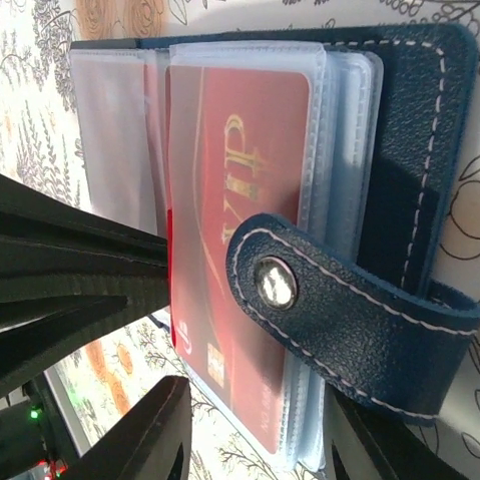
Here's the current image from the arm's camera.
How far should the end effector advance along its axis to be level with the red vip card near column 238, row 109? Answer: ~0.8 inches
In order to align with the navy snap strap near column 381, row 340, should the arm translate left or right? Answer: right
